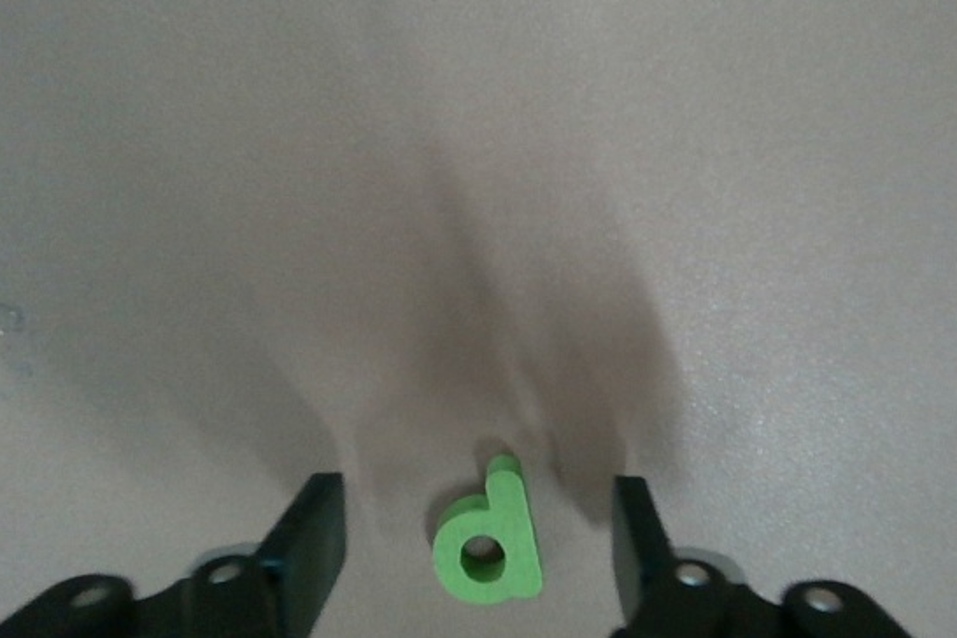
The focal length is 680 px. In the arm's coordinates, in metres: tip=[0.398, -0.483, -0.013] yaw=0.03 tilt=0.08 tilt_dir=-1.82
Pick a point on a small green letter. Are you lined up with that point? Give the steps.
Small green letter: at (496, 514)
Going straight down, the gripper lands at: (476, 532)
Offset right in the picture: about 0.005 m
Offset up in the picture: about 0.012 m
Picture right, in the arm's axes = (cos(yaw), sin(yaw)) = (cos(0.03), sin(0.03)) = (1.000, 0.030)
Picture up, in the arm's axes = (-sin(yaw), cos(yaw)) = (-0.030, 1.000)
Move = offset right * picture right + offset up * picture up = 0.005 * (1.000, 0.030) + 0.012 * (-0.030, 1.000) = (0.005, 0.012) m
New position = tip + move = (0.398, -0.483) + (0.005, 0.012) = (0.403, -0.471) m
Distance to move = sqrt(0.005^2 + 0.012^2) = 0.013 m
Lined up (within 0.02 m)? 0.013 < 0.02, so yes
